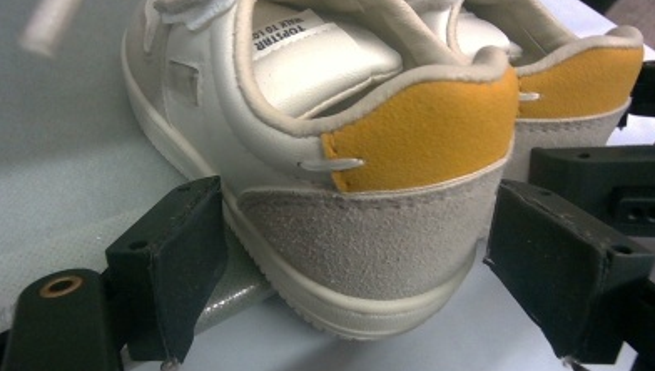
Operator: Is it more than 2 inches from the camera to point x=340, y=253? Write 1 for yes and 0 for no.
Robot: 1
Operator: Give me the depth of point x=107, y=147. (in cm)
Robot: 12.7 centimetres.
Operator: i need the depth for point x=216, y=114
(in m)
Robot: 0.090 metres.
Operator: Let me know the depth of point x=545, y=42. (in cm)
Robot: 11.7 centimetres.
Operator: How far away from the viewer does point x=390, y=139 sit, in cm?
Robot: 6.1 centimetres.
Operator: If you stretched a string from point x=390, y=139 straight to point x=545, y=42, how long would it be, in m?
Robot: 0.090 metres.
